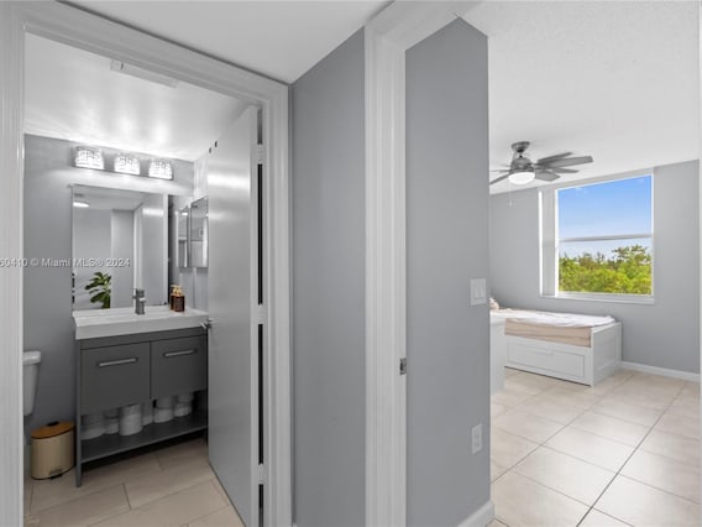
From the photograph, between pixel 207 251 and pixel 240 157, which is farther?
pixel 207 251

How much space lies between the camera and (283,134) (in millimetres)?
1867

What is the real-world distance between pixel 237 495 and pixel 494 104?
9.83 ft

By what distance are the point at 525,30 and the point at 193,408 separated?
339 cm

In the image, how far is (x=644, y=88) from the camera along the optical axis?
7.76 feet

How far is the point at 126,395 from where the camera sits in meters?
2.55

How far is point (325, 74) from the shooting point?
1.66m

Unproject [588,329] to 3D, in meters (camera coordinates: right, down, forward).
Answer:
(2.58, 0.72, 3.94)

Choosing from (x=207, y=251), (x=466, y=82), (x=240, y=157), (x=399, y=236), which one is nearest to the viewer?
(x=399, y=236)

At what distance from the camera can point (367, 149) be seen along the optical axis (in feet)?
4.63

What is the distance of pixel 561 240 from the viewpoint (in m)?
5.21

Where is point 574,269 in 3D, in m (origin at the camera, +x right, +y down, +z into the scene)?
(3.13, 0.08, 5.10)

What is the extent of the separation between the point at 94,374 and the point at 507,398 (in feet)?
11.2

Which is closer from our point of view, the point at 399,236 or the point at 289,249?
the point at 399,236

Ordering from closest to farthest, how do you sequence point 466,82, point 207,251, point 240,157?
point 466,82, point 240,157, point 207,251

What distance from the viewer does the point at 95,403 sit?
244 centimetres

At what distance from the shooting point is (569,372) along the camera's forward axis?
13.3ft

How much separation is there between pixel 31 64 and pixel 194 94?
0.71 m

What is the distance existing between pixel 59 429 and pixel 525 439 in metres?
3.23

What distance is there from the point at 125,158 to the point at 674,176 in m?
5.68

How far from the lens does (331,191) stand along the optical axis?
1.63m

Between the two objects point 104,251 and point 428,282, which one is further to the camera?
point 104,251

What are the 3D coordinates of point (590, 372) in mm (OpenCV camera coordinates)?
(2561, 1170, 3887)
